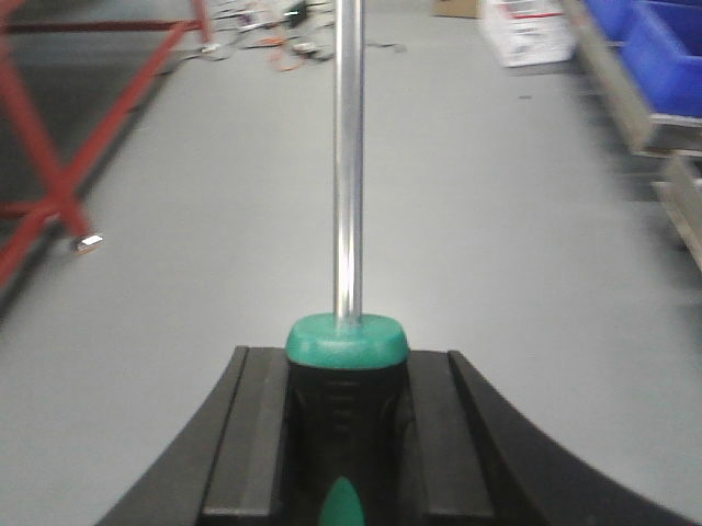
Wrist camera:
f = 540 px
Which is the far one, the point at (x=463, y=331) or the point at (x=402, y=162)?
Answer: The point at (x=402, y=162).
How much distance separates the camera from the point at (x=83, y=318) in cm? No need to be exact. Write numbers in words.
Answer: One hundred fifty-one centimetres.
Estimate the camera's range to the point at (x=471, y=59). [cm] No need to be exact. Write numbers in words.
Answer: Two hundred forty-six centimetres.
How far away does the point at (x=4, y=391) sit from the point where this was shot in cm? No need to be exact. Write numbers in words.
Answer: One hundred thirty-five centimetres.
